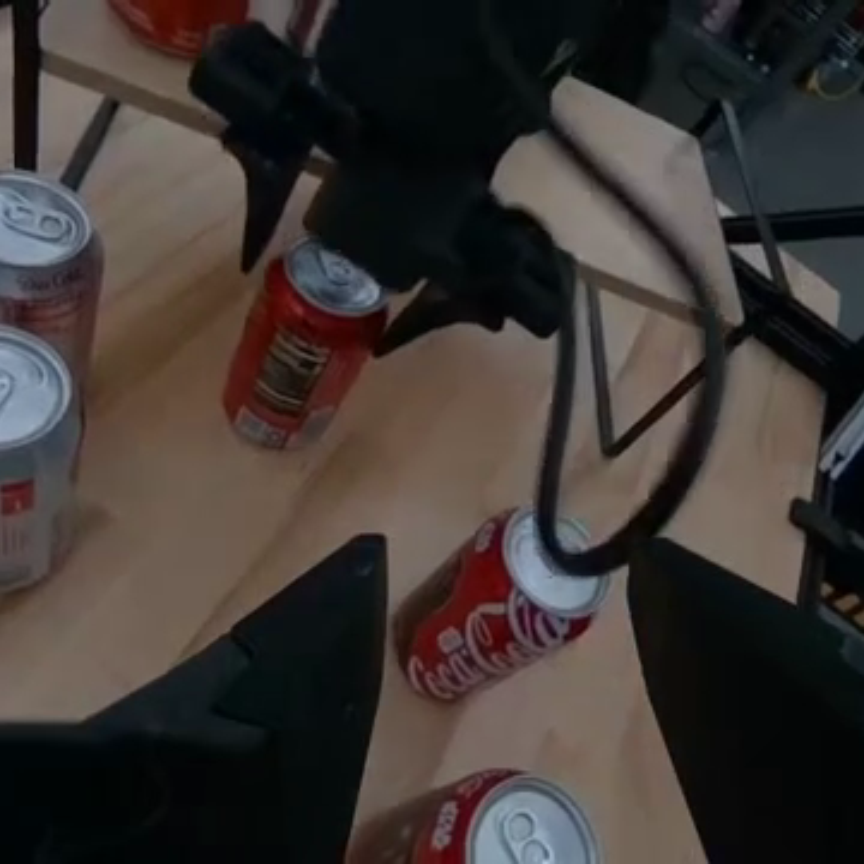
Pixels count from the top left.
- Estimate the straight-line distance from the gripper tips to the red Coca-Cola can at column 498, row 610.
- The fingertips are 23.1 cm from the red Coca-Cola can at column 498, row 610.
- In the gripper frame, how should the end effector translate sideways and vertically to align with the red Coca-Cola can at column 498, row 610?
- The sideways and vertical offset from the gripper's axis to the red Coca-Cola can at column 498, row 610 is 1.3 cm to the right and 12.8 cm down.
